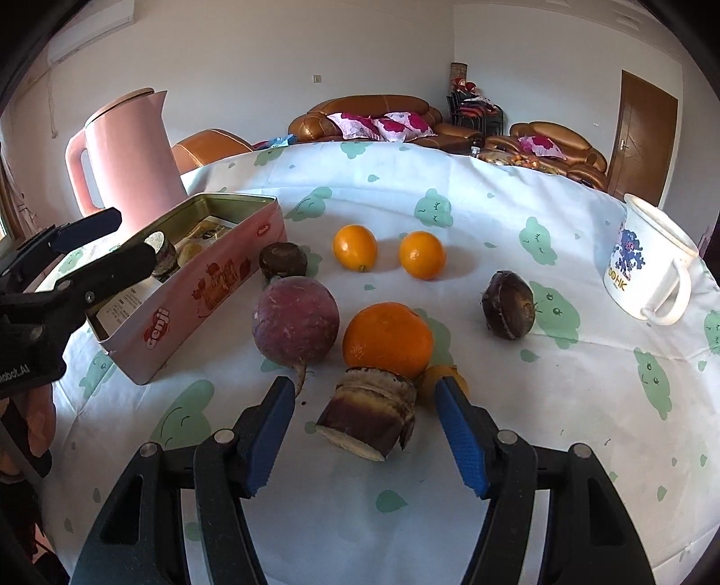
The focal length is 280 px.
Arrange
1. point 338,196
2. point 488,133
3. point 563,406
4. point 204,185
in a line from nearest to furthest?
point 563,406 < point 338,196 < point 204,185 < point 488,133

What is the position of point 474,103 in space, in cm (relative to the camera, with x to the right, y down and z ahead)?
(149.6, -279.9, 273.9)

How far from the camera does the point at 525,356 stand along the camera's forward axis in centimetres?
15.5

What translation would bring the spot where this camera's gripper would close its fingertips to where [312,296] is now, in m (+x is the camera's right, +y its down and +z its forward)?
(-0.027, -0.043, 0.006)

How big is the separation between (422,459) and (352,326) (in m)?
0.077

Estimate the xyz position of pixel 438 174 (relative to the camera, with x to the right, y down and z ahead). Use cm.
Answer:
(8.9, -16.0, 28.9)

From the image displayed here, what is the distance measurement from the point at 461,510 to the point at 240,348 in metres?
0.163

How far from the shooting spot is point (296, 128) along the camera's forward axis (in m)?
2.113

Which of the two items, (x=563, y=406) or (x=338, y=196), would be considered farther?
(x=338, y=196)

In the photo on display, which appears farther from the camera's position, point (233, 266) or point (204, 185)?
point (204, 185)

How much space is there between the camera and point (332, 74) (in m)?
2.088

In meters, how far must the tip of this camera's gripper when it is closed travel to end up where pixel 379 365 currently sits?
0.012

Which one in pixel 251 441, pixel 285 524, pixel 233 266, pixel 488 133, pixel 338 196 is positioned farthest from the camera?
pixel 488 133

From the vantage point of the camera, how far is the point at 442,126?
9.030ft

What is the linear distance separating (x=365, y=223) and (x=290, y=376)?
181 millimetres

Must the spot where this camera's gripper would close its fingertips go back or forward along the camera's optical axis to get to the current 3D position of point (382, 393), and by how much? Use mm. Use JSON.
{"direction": "back", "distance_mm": 18}

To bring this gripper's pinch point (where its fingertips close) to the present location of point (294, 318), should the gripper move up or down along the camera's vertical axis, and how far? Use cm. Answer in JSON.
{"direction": "up", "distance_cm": 3.3}

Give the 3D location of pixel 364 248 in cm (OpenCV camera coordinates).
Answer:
(0.1, -4.8, 21.2)

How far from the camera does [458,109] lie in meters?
2.964

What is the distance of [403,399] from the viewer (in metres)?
0.114

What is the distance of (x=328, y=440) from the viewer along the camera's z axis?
0.419 feet

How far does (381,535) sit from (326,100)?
315.1 centimetres

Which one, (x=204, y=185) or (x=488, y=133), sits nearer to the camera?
(x=204, y=185)

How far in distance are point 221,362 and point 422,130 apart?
3.071 metres

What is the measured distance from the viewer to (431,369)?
0.436 feet

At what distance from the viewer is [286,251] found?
8.34 inches

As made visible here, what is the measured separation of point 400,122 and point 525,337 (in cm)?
293.4
